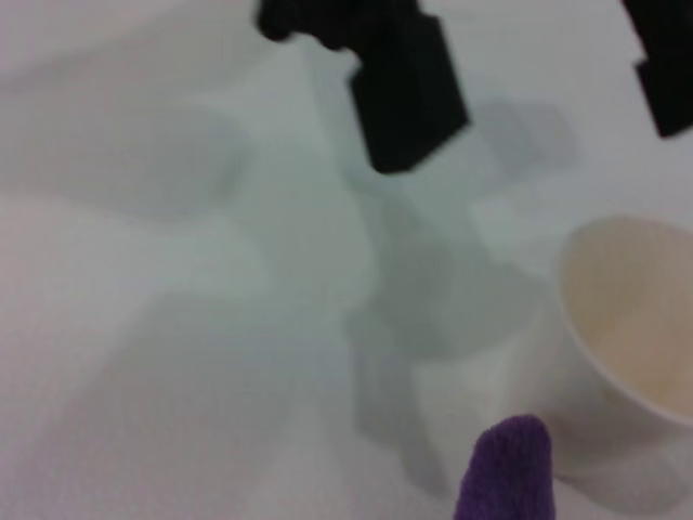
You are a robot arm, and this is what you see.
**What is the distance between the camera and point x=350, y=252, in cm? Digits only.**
28.7

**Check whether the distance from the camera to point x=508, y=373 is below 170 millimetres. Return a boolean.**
False

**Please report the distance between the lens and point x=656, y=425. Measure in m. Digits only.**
0.186

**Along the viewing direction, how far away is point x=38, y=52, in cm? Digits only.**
32.2

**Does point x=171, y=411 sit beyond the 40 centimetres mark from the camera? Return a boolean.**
False

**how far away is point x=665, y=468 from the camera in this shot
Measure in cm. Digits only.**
25.4

